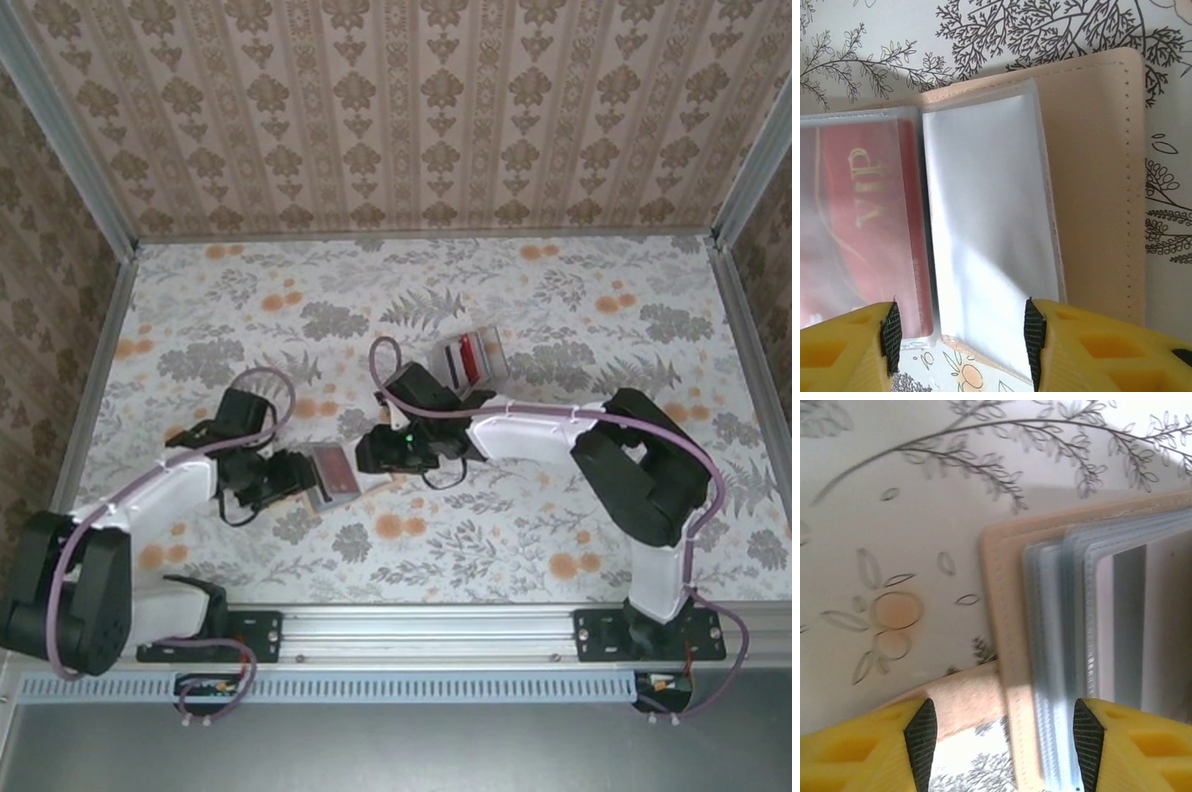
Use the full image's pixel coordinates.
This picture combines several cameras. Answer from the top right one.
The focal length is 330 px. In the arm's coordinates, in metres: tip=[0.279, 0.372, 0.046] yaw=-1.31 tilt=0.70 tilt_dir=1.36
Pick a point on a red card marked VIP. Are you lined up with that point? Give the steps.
Red card marked VIP: at (856, 216)
Where the gripper would land, going straight down: (991, 295)
Error right in the picture ≈ -0.046 m
Error up in the picture ≈ 0.024 m
Picture right, in the arm's axes = (cos(yaw), sin(yaw)) = (cos(-1.31), sin(-1.31)) = (0.258, -0.966)
Picture up, in the arm's axes = (-sin(yaw), cos(yaw)) = (0.966, 0.258)
Move = error right × picture right + error up × picture up = -0.046 × (0.258, -0.966) + 0.024 × (0.966, 0.258) = (0.011, 0.051) m
New position = tip + move = (0.279, 0.372) + (0.011, 0.051) = (0.290, 0.423) m
Distance to move = √(0.011² + 0.051²) = 0.052 m
Lined up (within 0.02 m)? 0.052 ≥ 0.02, so no
